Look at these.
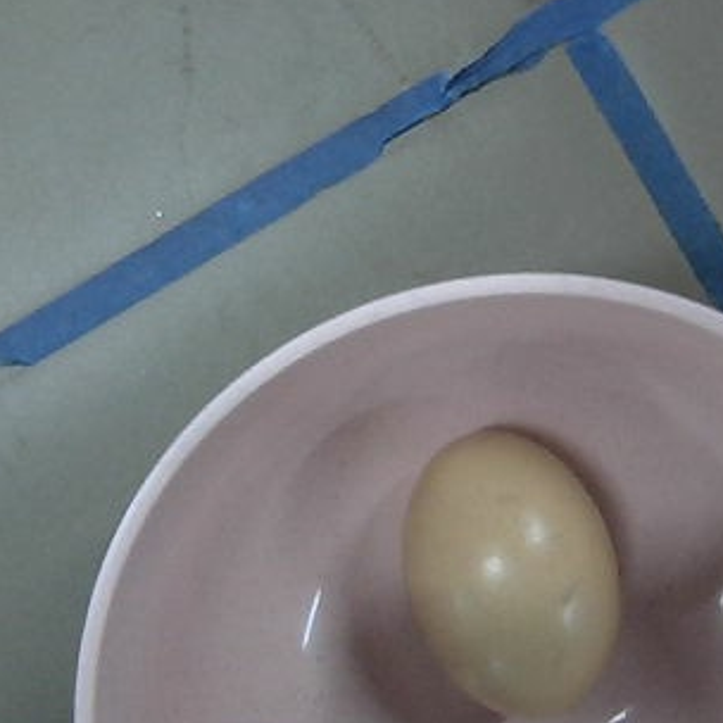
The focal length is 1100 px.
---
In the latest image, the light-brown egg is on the right.
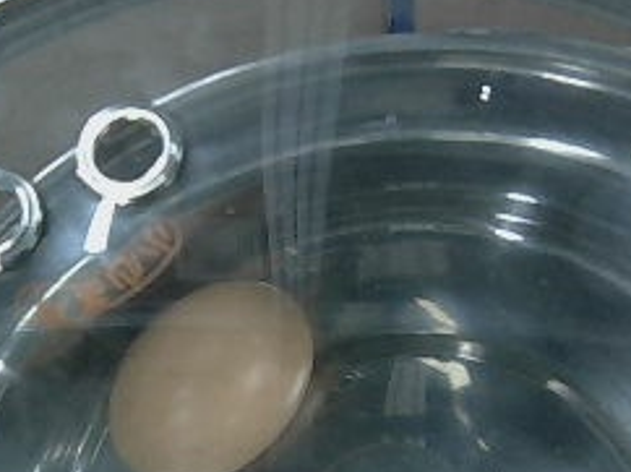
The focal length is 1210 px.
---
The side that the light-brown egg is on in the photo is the left.
